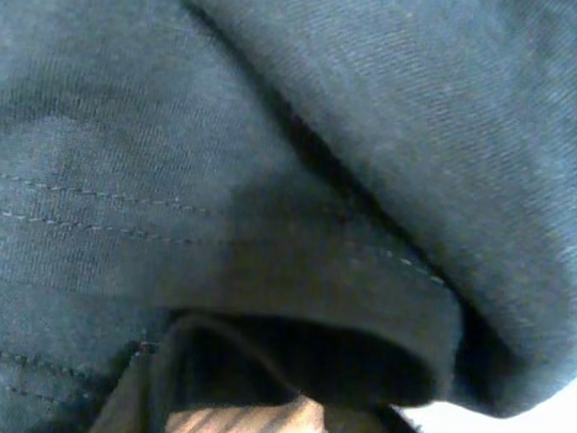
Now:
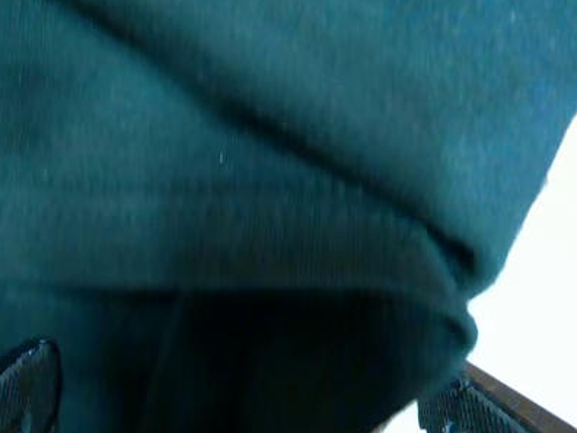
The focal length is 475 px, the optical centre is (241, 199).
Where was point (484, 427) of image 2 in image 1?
on the gripper
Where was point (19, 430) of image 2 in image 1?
on the gripper
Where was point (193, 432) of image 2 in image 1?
out of view
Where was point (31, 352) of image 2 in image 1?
on the gripper
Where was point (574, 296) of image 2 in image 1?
out of view
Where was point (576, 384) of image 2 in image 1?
out of view
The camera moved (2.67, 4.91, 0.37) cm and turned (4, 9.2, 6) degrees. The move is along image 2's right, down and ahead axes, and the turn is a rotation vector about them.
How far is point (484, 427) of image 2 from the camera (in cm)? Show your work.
Same point in image 1: it moves with the camera, so can't triangulate
Estimated depth ≈ 7.2 cm
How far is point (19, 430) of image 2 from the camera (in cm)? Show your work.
Same point in image 1: it moves with the camera, so can't triangulate
Estimated depth ≈ 8.2 cm
